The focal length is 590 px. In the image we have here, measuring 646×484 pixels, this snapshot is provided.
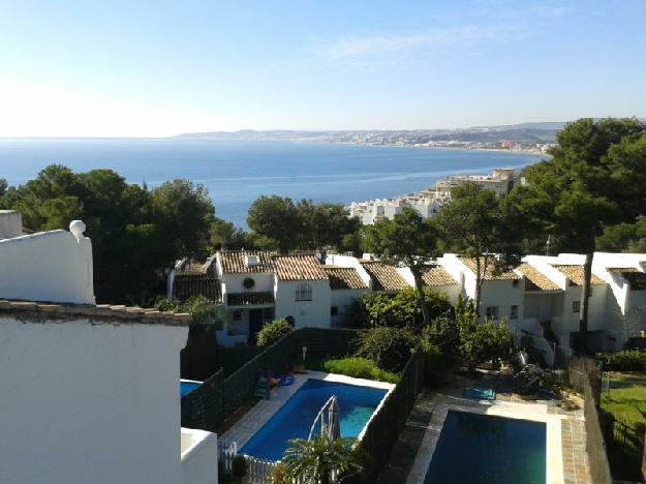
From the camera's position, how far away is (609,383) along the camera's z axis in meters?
21.2

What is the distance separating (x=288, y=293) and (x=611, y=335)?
15.5 m

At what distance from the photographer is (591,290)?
28.0 metres

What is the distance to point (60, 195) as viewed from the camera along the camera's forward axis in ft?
83.3

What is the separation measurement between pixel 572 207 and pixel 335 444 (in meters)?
16.2

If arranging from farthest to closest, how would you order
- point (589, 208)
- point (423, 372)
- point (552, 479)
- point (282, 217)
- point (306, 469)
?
point (282, 217) → point (589, 208) → point (423, 372) → point (552, 479) → point (306, 469)

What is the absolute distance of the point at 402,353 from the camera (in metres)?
21.4

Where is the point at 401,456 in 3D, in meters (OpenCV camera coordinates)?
(2.05, 5.59, 15.37)

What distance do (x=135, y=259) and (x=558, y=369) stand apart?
1786 centimetres

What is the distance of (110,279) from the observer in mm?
25531

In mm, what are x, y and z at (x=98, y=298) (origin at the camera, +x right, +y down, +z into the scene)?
(-9773, 2455, 25703)

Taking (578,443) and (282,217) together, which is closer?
(578,443)

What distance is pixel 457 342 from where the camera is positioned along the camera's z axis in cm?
2189

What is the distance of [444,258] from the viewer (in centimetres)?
2917

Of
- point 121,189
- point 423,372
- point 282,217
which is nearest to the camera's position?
point 423,372

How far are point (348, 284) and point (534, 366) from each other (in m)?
9.20

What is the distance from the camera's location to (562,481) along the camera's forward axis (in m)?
14.2

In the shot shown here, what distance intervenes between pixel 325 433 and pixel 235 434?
14.2 feet

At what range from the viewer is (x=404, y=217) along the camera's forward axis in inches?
953

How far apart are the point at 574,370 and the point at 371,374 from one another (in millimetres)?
6958

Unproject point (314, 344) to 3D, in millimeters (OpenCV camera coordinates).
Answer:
(-329, 4094, 23484)

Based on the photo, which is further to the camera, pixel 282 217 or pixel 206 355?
pixel 282 217
